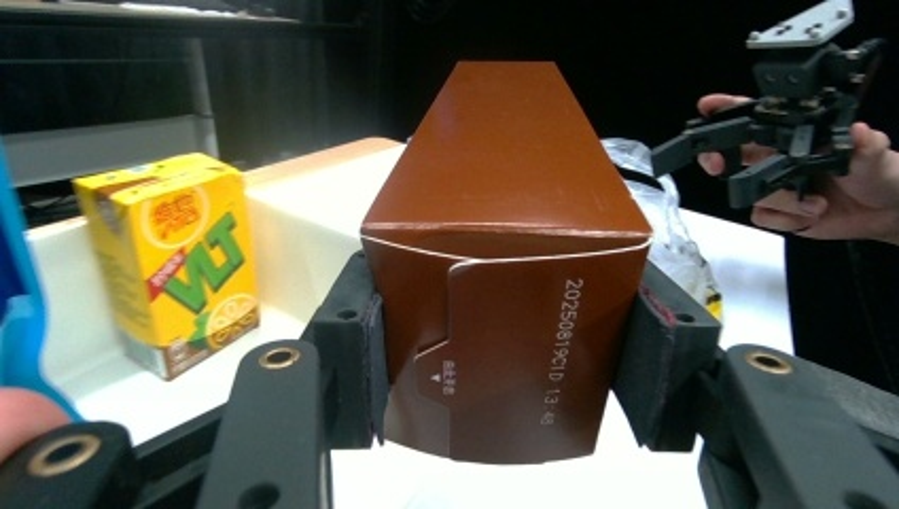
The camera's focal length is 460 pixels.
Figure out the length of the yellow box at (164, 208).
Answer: 10.8 centimeters
